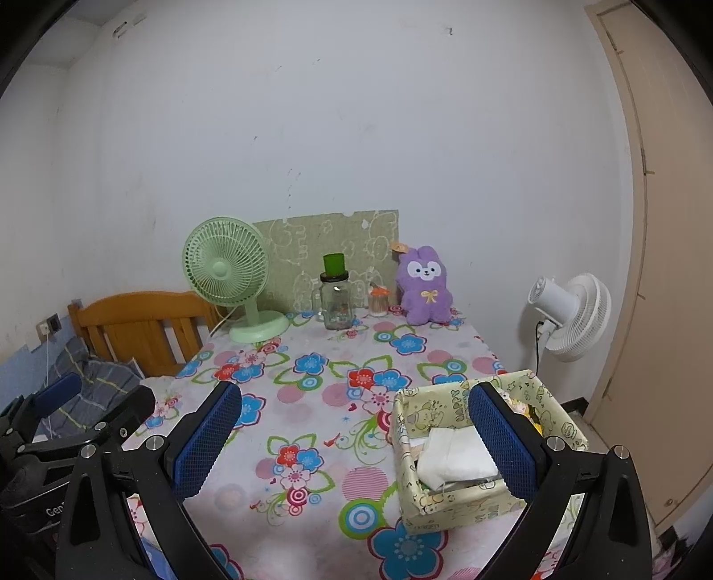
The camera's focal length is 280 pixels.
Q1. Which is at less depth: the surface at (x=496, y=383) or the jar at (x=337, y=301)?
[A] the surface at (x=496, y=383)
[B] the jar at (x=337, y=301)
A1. [A]

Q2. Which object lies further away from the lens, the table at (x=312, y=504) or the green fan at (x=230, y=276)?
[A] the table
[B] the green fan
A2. [B]

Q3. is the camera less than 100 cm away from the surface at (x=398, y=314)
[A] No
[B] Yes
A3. [B]

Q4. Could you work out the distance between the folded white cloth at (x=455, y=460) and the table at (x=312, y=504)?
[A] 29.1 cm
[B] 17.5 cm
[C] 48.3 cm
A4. [B]

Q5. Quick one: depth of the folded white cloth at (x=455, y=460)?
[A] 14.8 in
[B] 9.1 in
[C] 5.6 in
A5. [B]

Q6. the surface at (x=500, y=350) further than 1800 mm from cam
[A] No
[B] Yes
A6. [A]

